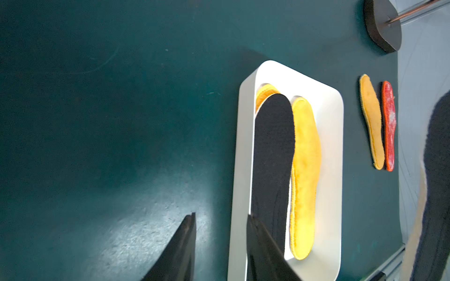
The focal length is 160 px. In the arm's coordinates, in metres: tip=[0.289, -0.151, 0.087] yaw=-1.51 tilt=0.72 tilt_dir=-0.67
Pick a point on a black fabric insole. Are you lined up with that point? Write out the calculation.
Black fabric insole: pixel (274, 122)
Spot straight below the gripper: (185, 192)
Offset right in the picture ~ 0.111 m
Offset up in the picture ~ 0.071 m
Picture right, in the arm's axes = (cos(yaw), sin(yaw)) = (cos(-1.51), sin(-1.51)) = (0.061, -0.998)
Picture up, in the arm's axes = (-sin(yaw), cos(yaw)) = (0.998, 0.061)
Move = offset right * picture right + offset up * picture up = 0.111 * (0.061, -0.998) + 0.071 * (0.998, 0.061) = (0.078, -0.106) m
Goal = tip + move = (0.289, -0.151) + (0.078, -0.106) = (0.367, -0.257) m
Length of the move = sqrt(0.078**2 + (-0.106)**2) = 0.132 m
Lined up (within 0.02 m)? 0.132 >= 0.02, so no
